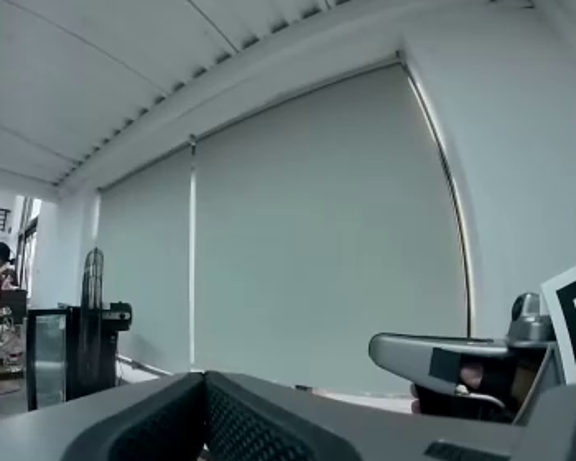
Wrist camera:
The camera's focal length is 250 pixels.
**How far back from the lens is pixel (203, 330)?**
198 centimetres

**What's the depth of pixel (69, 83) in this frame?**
161 centimetres

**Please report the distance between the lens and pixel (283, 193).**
197 centimetres

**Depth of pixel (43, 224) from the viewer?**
349 centimetres

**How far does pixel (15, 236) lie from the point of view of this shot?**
457 centimetres

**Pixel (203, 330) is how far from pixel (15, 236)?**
775 centimetres

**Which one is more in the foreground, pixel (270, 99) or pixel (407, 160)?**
pixel (407, 160)

